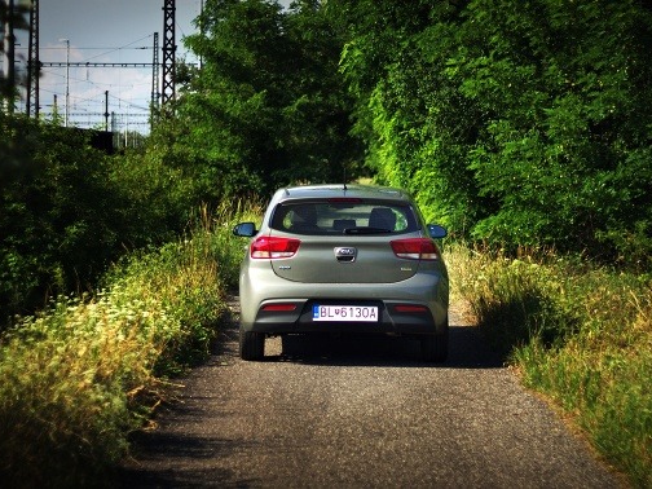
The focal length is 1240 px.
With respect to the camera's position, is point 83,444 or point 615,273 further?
point 615,273

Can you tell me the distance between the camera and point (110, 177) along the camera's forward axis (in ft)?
63.8

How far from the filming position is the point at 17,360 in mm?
8783

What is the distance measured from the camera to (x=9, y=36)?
199 inches

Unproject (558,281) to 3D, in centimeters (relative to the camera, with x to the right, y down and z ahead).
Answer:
(284, 45, 1506)

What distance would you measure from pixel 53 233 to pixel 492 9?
7.10m

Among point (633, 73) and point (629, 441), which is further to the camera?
point (633, 73)

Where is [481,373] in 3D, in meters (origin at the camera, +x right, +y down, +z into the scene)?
(1.41, 1.16, 11.13)

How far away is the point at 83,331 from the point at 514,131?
8.78 m

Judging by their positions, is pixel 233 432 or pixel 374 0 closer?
pixel 233 432

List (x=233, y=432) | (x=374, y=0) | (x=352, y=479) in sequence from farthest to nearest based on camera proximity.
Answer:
(x=374, y=0)
(x=233, y=432)
(x=352, y=479)

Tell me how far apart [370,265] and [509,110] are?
7.03 meters

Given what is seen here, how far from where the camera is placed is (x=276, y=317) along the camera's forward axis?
1115 cm

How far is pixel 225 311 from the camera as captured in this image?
15831mm

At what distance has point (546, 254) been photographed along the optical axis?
1754cm

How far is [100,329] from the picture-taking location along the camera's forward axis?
10.5 meters

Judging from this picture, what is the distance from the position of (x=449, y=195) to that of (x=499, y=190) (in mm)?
3231

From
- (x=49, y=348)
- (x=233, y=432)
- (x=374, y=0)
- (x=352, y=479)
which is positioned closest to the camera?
(x=352, y=479)

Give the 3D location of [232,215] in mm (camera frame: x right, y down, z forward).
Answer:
(-2139, -664, 28190)

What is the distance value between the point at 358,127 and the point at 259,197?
5.30m

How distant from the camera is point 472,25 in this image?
62.7 ft

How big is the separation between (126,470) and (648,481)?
9.75 ft

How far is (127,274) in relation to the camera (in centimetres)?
1660
